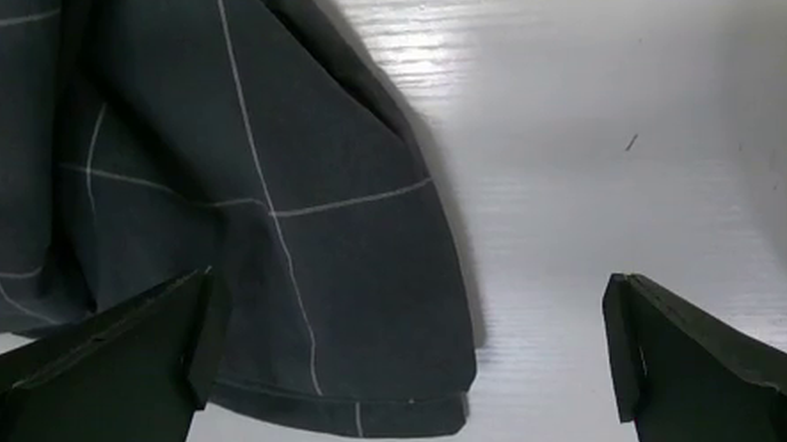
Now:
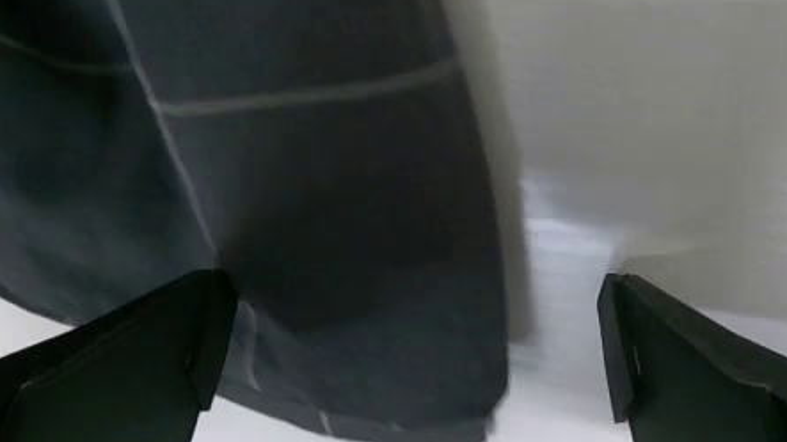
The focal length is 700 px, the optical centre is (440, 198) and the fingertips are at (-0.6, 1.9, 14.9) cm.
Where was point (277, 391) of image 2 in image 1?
[333, 391]
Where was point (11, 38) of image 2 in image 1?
[172, 189]
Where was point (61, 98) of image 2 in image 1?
[203, 226]
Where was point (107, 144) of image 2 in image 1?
[222, 249]
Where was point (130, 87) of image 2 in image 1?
[238, 213]
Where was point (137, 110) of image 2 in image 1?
[242, 226]
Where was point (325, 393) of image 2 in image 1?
[364, 382]
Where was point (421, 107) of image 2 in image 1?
[414, 202]
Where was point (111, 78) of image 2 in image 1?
[225, 210]
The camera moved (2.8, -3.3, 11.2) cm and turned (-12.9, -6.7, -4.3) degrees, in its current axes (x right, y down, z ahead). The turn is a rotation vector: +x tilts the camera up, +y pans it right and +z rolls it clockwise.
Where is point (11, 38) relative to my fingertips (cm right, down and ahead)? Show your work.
Same point in image 1: (172, 189)
Lens distortion: small
Corrected for the turn = (172, 189) rotated by (12.9, 6.7, 4.3) degrees = (263, 14)
Parallax in x = 263 - 11 = 252 px
Pixels from centre = 263 - 440 = -177 px
Depth = (focal length · move right - pixels from centre · move ahead) / parallax = (700 · 2.8 - (-177) · 11.2) / 252 = (1960 - (-1982.4)) / 252 = 3942.4 / 252 = 15.6 cm
Right of the camera = (x - centre x) · depth / focal length = (11 - 440) · 15.6 / 700 = -9.6 cm
Down from the camera = (y - centre y) · depth / focal length = (38 - 198) · 15.6 / 700 = -3.6 cm
Offset = (right, down, depth) - fingertips = (-9.6, -3.6, 15.6) - (-0.6, 1.9, 14.9) = (-9.0, -5.5, 0.7) cm
Between the fingers? no
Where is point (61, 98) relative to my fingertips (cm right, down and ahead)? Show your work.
Same point in image 1: (203, 226)
Lens distortion: small
Corrected for the turn = (203, 226) rotated by (12.9, 6.7, 4.3) degrees = (292, 54)
Parallax in x = 292 - 61 = 231 px
Pixels from centre = 292 - 440 = -148 px
Depth = (focal length · move right - pixels from centre · move ahead) / parallax = (700 · 2.8 - (-148) · 11.2) / 231 = (1960 - (-1657.6)) / 231 = 3617.6 / 231 = 15.7 cm
Right of the camera = (x - centre x) · depth / focal length = (61 - 440) · 15.7 / 700 = -8.5 cm
Down from the camera = (y - centre y) · depth / focal length = (98 - 198) · 15.7 / 700 = -2.2 cm
Offset = (right, down, depth) - fingertips = (-8.5, -2.2, 15.7) - (-0.6, 1.9, 14.9) = (-7.9, -4.1, 0.8) cm
Between the fingers? no
